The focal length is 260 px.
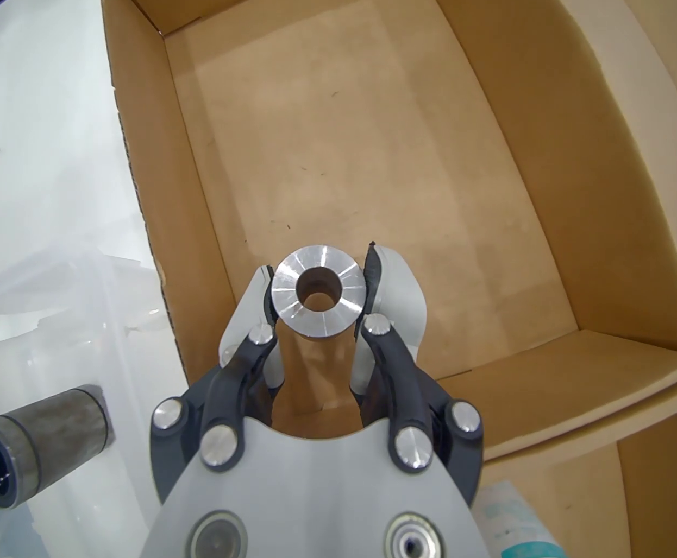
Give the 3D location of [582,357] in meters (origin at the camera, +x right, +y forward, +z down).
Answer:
(0.125, 0.131, 0.041)

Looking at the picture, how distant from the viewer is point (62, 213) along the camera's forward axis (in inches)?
7.40

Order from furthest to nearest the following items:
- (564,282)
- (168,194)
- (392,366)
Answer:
(564,282) → (168,194) → (392,366)

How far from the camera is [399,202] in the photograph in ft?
0.548

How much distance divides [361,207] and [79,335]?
0.757 feet

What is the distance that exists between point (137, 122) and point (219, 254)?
8.4cm

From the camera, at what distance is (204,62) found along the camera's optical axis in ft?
0.579

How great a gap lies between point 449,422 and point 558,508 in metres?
0.182

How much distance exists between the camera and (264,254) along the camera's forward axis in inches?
6.80

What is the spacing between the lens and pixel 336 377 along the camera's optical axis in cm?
16.8

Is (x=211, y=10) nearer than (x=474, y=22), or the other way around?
(x=474, y=22)

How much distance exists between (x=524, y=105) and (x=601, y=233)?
82mm

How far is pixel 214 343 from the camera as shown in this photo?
0.132m

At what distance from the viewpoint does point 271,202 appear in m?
0.173

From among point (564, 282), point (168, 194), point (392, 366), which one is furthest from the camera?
point (564, 282)

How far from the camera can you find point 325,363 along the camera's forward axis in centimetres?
16.8

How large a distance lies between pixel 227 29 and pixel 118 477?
0.351 meters

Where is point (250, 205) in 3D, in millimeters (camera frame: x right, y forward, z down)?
(-62, 174, -50)

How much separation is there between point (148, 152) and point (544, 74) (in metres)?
0.209

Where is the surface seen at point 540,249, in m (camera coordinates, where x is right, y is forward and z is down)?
(0.125, 0.160, -0.018)

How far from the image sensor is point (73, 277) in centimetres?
18.5

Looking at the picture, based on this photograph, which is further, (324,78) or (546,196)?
(324,78)

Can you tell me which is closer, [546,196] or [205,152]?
[546,196]
